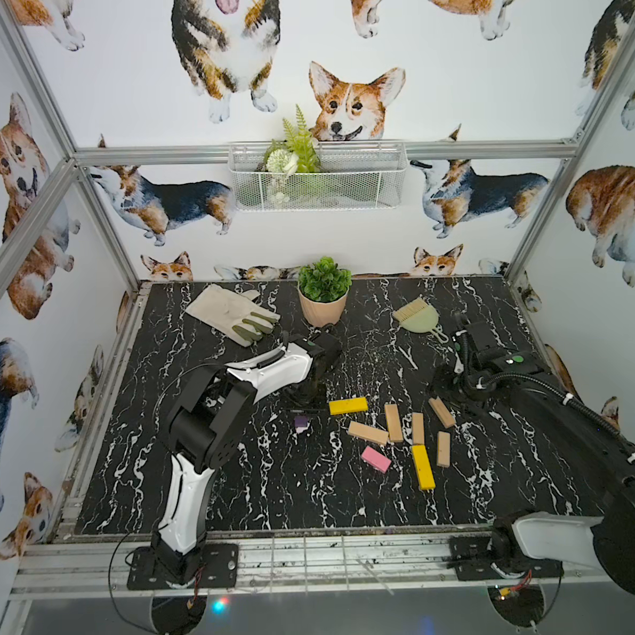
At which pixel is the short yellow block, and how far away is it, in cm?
(343, 406), 95.7 cm
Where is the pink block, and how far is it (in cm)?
(374, 458), 87.6 cm
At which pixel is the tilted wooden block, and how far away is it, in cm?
(379, 435), 91.3 cm
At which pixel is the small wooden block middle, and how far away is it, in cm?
(417, 419), 93.5 cm
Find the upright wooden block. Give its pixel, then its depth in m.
(394, 426), 0.923 m
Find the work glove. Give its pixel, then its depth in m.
(241, 317), 1.142 m
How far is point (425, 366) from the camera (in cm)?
104.6
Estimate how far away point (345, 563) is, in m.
0.76
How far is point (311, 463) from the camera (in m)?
0.88
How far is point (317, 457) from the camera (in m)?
0.89
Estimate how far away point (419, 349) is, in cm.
108.0
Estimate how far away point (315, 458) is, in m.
0.89
